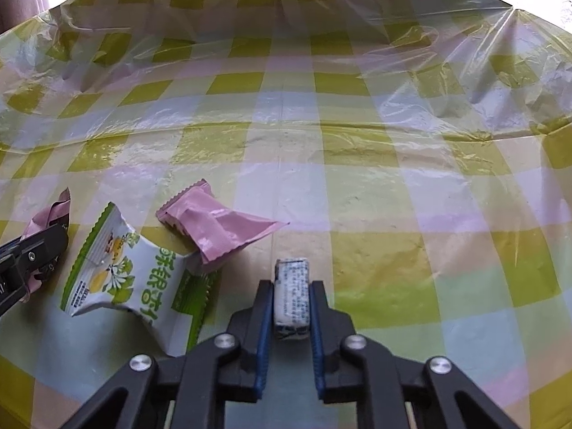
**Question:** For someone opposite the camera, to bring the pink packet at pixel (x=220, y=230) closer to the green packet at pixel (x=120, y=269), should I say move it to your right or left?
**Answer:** Right

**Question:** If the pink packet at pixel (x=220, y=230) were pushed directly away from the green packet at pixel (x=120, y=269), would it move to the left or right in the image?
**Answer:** Right

